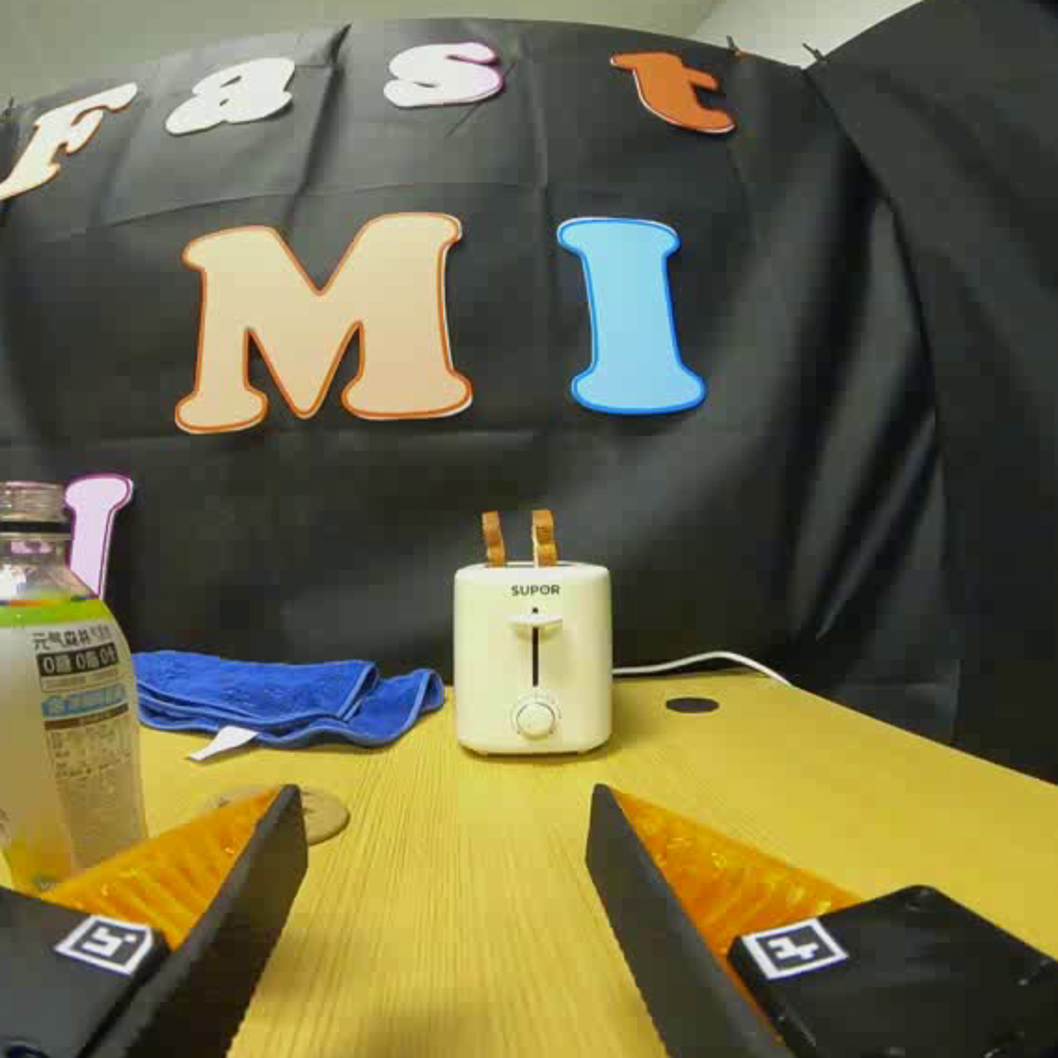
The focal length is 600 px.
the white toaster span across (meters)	0.127
